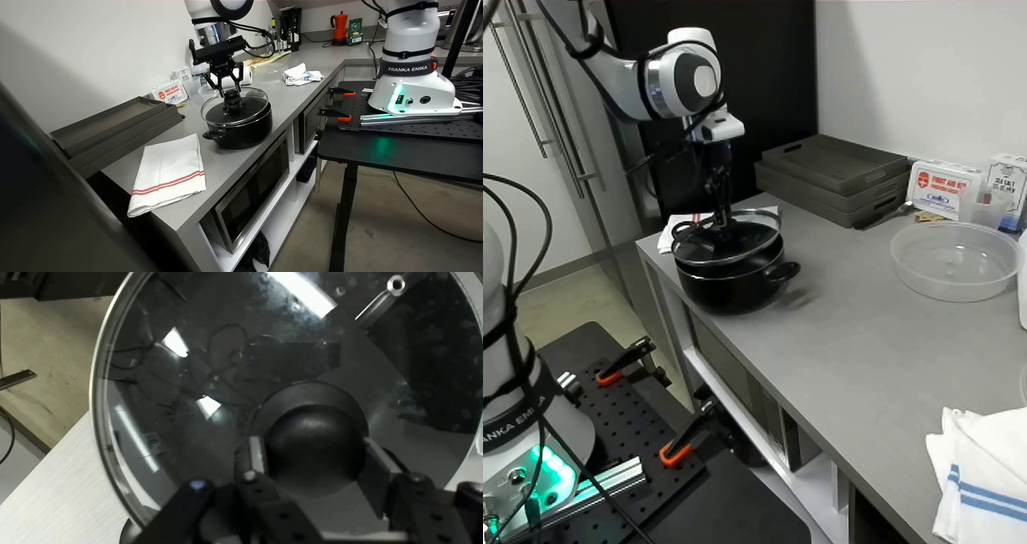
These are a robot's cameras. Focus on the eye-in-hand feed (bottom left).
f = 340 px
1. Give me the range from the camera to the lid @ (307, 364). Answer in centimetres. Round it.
19 cm
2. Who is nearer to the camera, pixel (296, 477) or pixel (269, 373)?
pixel (296, 477)
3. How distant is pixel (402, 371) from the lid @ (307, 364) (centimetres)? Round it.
5 cm
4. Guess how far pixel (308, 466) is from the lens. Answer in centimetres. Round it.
14 cm
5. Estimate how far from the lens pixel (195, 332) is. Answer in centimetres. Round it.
20 cm
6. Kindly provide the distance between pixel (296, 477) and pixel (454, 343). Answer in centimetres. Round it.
12 cm
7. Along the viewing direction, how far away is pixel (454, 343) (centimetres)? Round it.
18 cm
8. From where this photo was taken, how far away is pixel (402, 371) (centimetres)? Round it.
19 cm
